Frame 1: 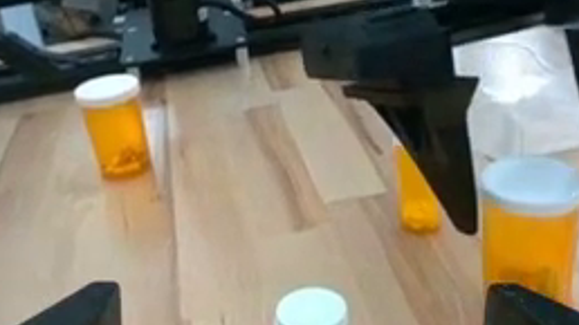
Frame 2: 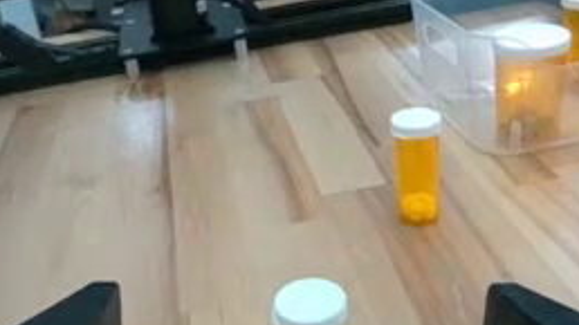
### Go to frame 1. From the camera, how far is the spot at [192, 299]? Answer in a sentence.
Its depth is about 0.390 meters.

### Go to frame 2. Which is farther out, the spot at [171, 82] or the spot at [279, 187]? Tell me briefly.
The spot at [171, 82], I'd say.

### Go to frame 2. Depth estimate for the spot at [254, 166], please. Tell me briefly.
Roughly 0.512 meters from the viewpoint.

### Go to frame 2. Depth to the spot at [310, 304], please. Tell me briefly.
Maybe 0.272 meters.

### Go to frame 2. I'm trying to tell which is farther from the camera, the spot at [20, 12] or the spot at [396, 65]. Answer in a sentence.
The more distant is the spot at [20, 12].

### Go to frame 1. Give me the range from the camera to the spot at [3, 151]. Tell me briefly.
Maybe 0.612 meters.

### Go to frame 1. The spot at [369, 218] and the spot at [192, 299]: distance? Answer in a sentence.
It's about 0.119 meters.

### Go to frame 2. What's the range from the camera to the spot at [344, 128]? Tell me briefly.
About 0.553 meters from the camera.

